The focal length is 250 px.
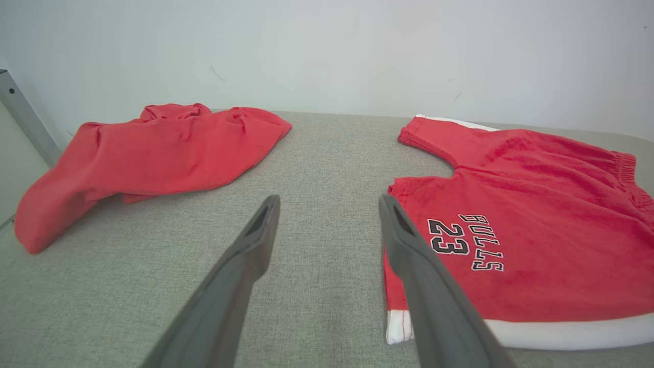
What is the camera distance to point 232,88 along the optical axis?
577 mm

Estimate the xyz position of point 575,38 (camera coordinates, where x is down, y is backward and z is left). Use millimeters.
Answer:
(-296, -496, -531)

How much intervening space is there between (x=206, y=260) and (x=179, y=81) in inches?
20.68

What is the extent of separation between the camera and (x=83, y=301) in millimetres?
174

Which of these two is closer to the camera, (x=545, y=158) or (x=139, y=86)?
(x=545, y=158)

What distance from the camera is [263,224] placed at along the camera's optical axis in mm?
90

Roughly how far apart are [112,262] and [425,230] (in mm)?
263

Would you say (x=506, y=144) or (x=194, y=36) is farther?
(x=194, y=36)

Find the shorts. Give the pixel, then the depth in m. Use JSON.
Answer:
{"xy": [537, 214], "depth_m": 0.238}

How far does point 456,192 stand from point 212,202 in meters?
0.245

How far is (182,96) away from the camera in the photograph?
589 millimetres

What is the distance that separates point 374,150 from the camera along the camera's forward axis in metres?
0.323

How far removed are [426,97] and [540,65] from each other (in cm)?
25.5

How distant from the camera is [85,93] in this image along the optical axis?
0.585 meters

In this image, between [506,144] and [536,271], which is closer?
[536,271]

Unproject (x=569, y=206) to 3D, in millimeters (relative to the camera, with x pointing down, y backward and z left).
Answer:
(29, -241, -246)

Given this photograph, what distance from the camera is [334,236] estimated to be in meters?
0.216

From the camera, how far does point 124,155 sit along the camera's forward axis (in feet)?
0.715
